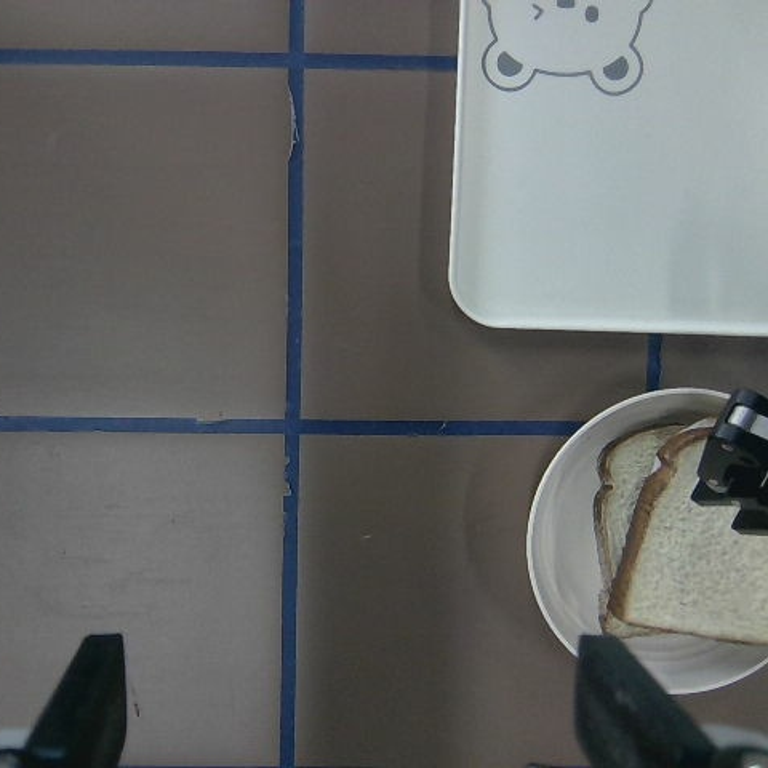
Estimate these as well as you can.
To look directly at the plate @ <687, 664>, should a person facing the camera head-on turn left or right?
left
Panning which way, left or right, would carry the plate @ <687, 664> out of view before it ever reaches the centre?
left
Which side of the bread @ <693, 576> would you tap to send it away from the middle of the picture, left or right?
left
